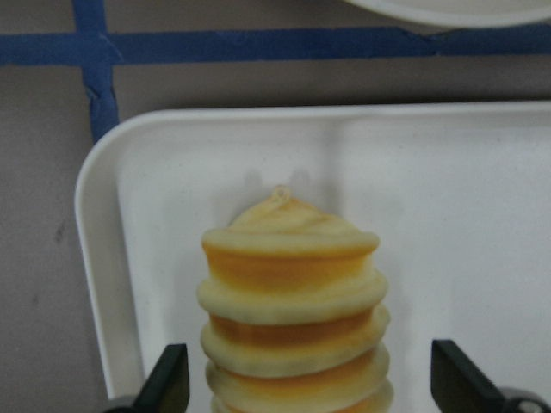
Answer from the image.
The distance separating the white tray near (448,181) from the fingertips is 3in.
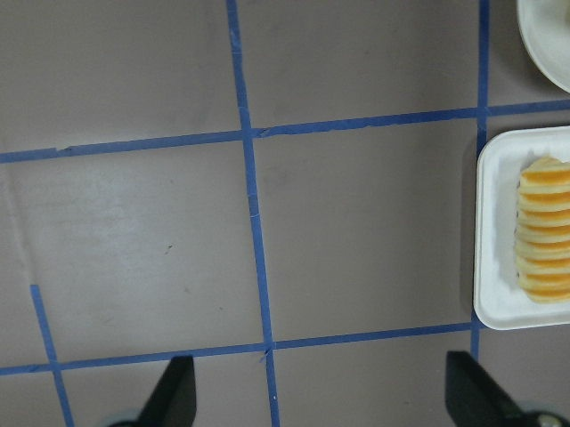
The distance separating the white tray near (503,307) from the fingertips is 15in.
